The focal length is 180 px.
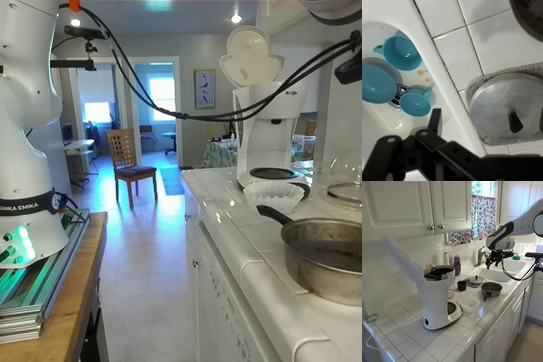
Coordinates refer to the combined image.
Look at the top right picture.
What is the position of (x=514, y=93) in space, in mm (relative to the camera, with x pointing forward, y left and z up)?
(299, -101, -4)

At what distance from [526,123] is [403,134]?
485 mm

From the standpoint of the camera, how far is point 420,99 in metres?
0.590

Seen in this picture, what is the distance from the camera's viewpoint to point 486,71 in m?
0.316

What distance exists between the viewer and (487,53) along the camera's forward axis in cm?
29.7

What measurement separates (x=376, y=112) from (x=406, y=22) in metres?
0.467

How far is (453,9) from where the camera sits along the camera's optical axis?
260 mm

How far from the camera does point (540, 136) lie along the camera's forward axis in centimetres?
38.8

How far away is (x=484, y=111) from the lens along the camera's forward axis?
0.328 metres

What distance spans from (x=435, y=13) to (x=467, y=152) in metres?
0.226

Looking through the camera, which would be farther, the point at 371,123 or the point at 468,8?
the point at 371,123

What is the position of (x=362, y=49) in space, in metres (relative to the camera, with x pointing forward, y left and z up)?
(0.506, 0.243, 0.110)

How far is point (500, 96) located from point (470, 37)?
0.353 ft

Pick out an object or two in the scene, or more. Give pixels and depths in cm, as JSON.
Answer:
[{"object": "black knob", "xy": [515, 123], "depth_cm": 30.2}, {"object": "silver lid", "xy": [494, 98], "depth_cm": 30.9}, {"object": "white sink", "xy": [436, 65], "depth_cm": 31.4}]

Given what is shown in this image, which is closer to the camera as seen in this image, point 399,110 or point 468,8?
point 468,8

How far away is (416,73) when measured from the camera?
0.558 metres

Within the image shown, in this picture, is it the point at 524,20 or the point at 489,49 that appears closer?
the point at 524,20

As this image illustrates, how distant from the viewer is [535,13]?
9.93 inches
